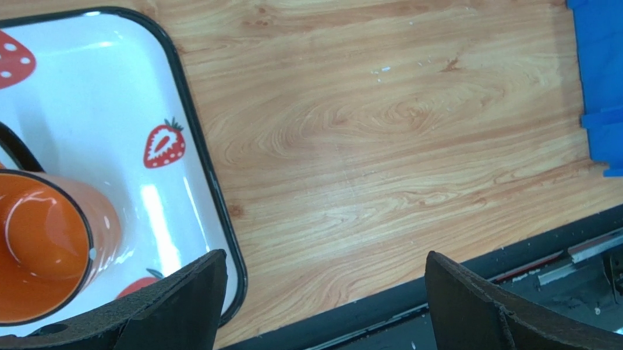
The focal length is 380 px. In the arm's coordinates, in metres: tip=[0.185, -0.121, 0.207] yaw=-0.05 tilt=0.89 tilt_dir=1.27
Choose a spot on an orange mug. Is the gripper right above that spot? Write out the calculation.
Orange mug: at (34, 221)
Going straight down, the gripper lands at: (263, 228)
Error right in the picture ≈ -0.174 m
Error up in the picture ≈ 0.007 m
Picture right, in the arm's axes = (cos(yaw), sin(yaw)) = (cos(-0.05), sin(-0.05)) = (0.999, -0.050)
Picture up, in the arm's axes = (-sin(yaw), cos(yaw)) = (0.050, 0.999)
Move = error right × picture right + error up × picture up = -0.174 × (0.999, -0.050) + 0.007 × (0.050, 0.999) = (-0.173, 0.016) m
Target = tip + move = (0.185, -0.121) + (-0.173, 0.016) = (0.012, -0.105) m
Length of the move = √((-0.173)² + 0.016²) = 0.174 m
Lined up (within 0.02 m)? 0.174 ≥ 0.02, so no
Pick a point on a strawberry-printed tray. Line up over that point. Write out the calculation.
Strawberry-printed tray: at (73, 74)
Going straight down, the gripper lands at: (263, 228)
Error right in the picture ≈ -0.148 m
Error up in the picture ≈ 0.121 m
Picture right, in the arm's axes = (cos(yaw), sin(yaw)) = (cos(-0.05), sin(-0.05)) = (0.999, -0.050)
Picture up, in the arm's axes = (-sin(yaw), cos(yaw)) = (0.050, 0.999)
Move = error right × picture right + error up × picture up = -0.148 × (0.999, -0.050) + 0.121 × (0.050, 0.999) = (-0.142, 0.128) m
Target = tip + move = (0.185, -0.121) + (-0.142, 0.128) = (0.043, 0.007) m
Length of the move = √((-0.142)² + 0.128²) = 0.191 m
Lined up before moving (within 0.02 m)? 0.191 ≥ 0.02, so no
